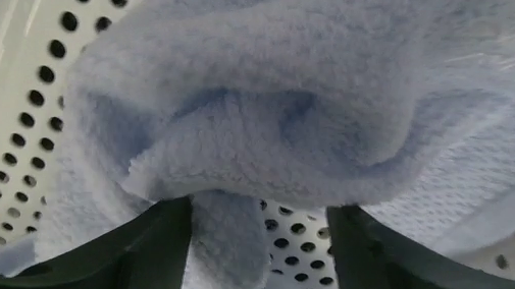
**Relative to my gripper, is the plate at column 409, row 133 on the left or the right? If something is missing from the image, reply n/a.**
n/a

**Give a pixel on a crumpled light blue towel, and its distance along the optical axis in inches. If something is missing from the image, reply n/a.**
column 293, row 87, 4.8 inches

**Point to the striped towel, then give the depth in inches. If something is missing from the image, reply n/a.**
n/a

